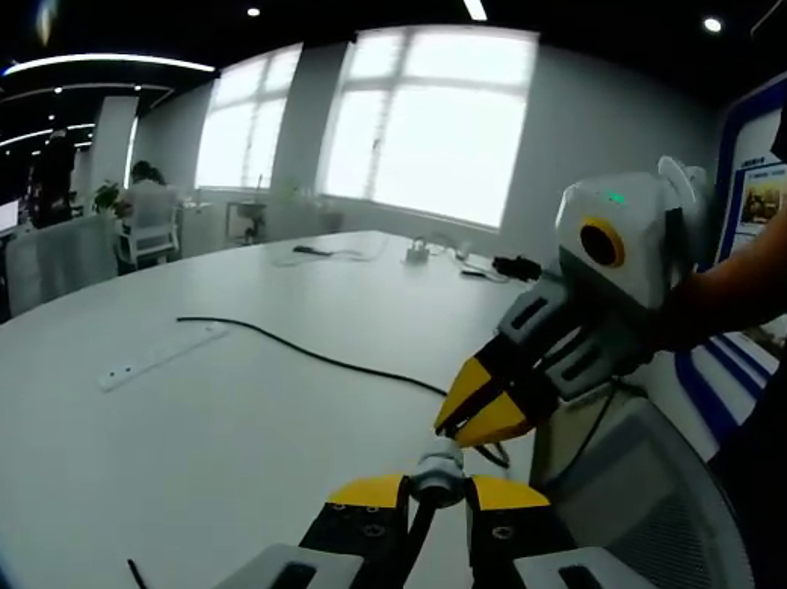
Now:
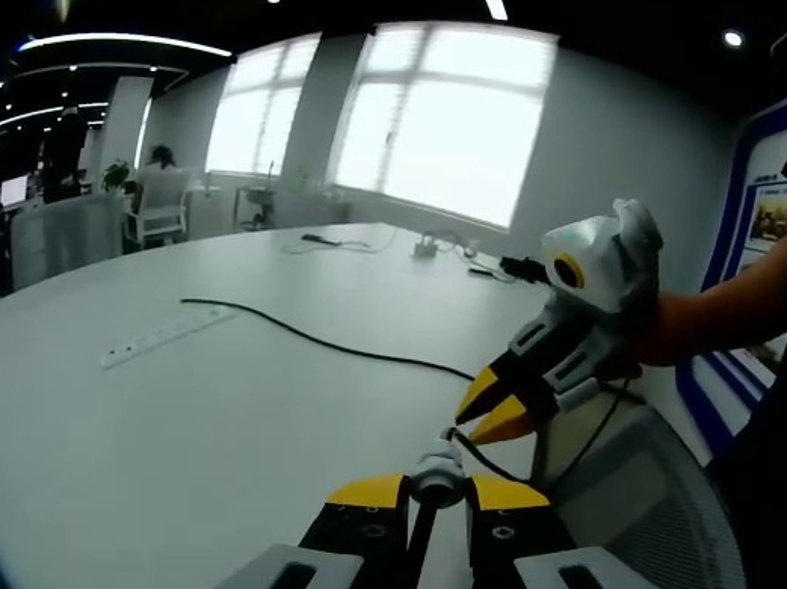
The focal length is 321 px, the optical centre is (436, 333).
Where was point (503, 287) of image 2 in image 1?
[496, 288]
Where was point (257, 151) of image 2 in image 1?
[245, 165]
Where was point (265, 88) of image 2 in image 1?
[249, 101]
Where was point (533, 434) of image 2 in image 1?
[532, 432]
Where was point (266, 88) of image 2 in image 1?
[251, 101]
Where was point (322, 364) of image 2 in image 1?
[319, 375]
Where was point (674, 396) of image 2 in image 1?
[675, 386]
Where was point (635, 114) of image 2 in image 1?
[619, 106]
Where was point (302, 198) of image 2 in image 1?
[292, 210]
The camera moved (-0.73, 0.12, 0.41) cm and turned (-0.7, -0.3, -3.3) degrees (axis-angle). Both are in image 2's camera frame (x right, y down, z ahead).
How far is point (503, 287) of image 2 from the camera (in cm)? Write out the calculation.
Match in image 1: (496, 288)
Lens distortion: small
Corrected for the turn = (496, 288) rotated by (0.7, 0.3, 3.3) degrees = (500, 288)
Parallax in x = 500 - 503 = -3 px, too small to triangulate
Estimated depth: about 128.6 cm
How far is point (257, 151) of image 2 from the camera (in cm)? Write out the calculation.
Match in image 1: (245, 165)
Lens distortion: too large to triangulate
Estimated depth: about 291.6 cm
